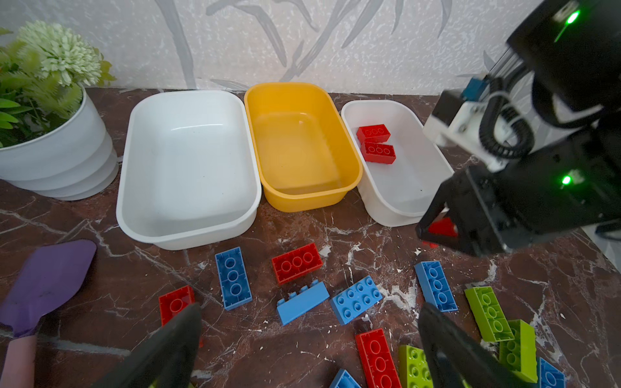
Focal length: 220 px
Operator: Farther from the gripper's fingertips: the white tub at pixel (190, 183) or the red lego at pixel (378, 365)?
Robot: the white tub
Operator: To line the gripper up with the blue brick at pixel (229, 260) along the image's horizontal axis, should it move left or right?
Robot: left
Operator: Hey, if I nudge the gripper 40 centimeters forward, are the fingertips going to end up past the blue brick at pixel (229, 260)? True or false?
Robot: true
Operator: To place the yellow tub at pixel (309, 163) at the white tub at pixel (190, 183), which direction across the image would it travel, left or right?
Robot: left
